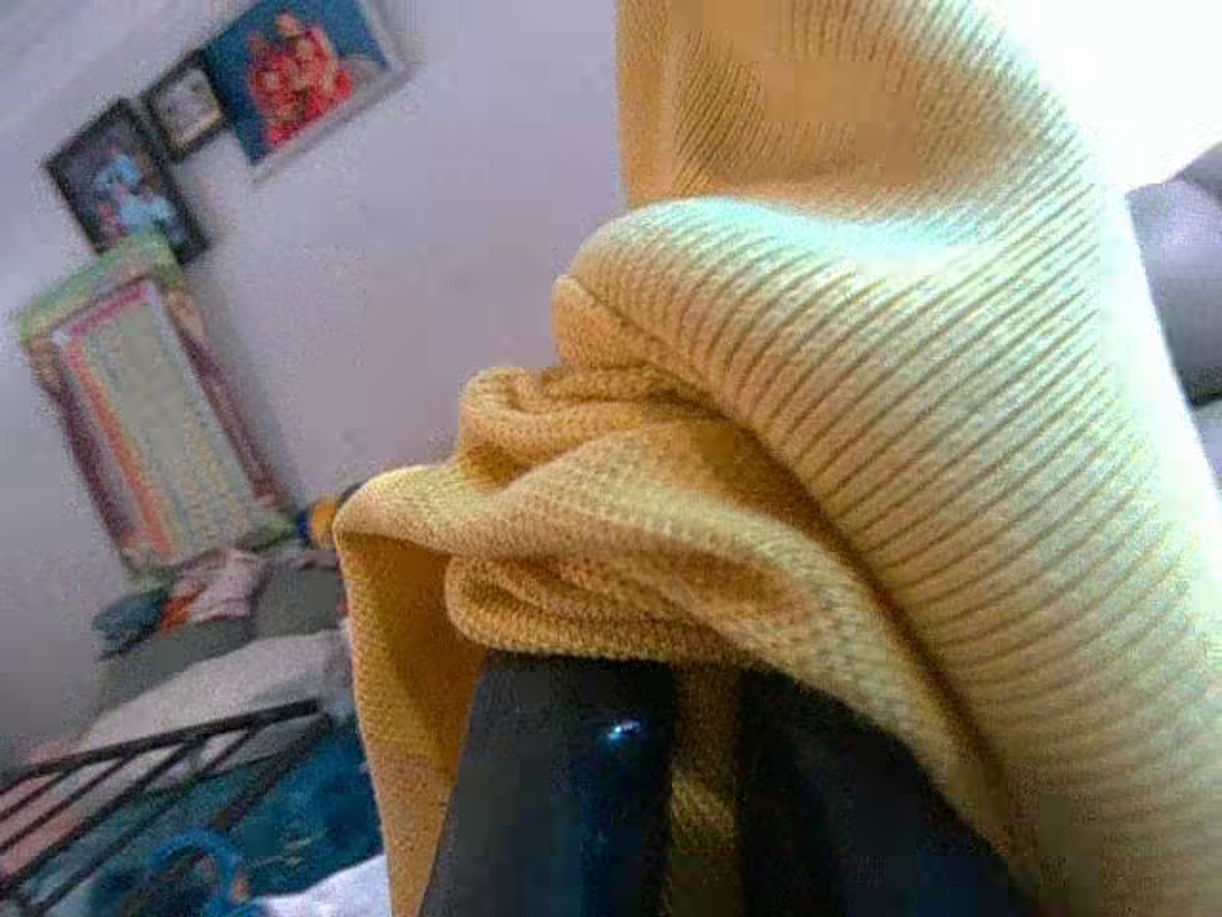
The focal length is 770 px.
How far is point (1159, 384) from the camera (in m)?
0.062
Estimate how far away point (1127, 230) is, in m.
0.063
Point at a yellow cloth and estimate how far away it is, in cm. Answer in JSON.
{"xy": [860, 440], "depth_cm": 5.6}
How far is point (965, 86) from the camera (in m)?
0.064
